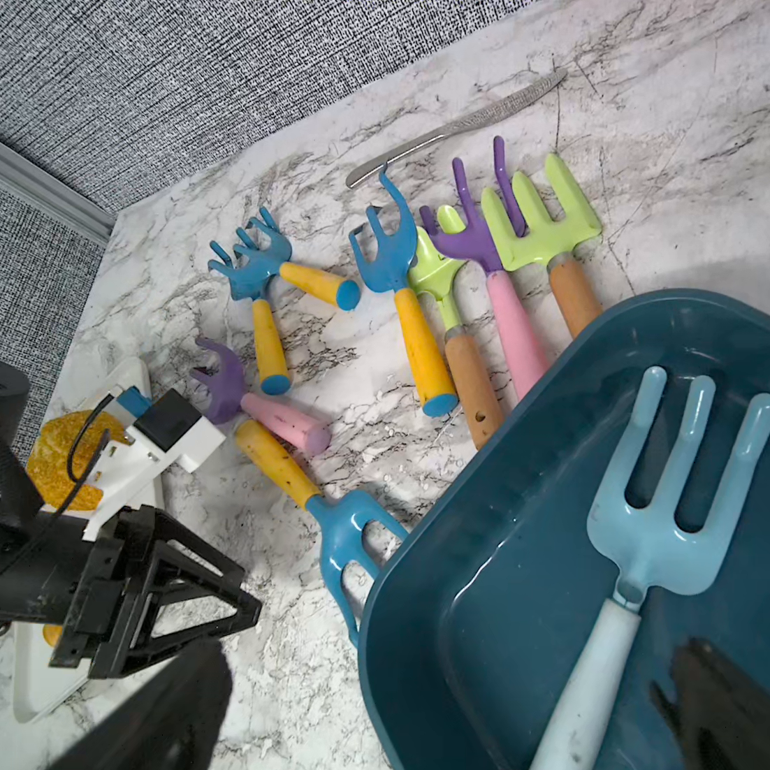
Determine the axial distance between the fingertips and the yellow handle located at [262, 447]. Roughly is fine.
approx. 0.27 m

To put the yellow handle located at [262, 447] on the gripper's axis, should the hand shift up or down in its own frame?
down

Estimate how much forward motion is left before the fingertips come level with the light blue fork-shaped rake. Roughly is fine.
approx. 0.12 m

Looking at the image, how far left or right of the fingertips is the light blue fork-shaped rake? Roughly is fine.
right by 0.11 m

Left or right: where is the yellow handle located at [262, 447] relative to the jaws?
left

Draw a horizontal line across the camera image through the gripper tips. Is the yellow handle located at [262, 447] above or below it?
above

